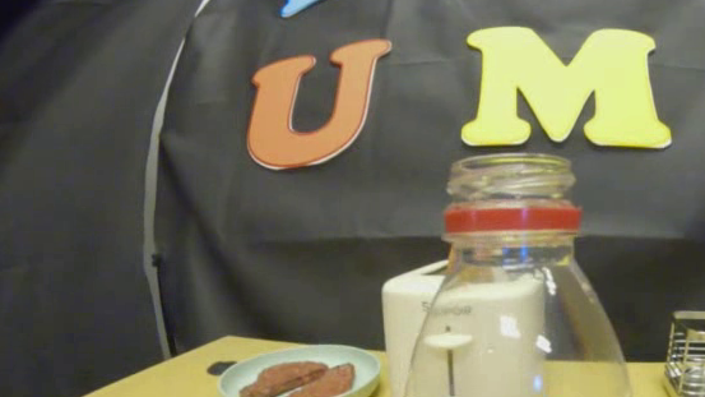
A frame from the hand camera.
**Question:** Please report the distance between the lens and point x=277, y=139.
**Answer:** 0.904 metres

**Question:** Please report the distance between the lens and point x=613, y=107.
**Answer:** 0.585 metres

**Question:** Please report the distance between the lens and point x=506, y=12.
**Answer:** 0.732 metres

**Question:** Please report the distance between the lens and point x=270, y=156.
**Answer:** 0.901 metres

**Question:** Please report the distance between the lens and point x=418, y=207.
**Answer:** 0.702 metres

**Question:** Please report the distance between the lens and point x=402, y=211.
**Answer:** 0.715 metres

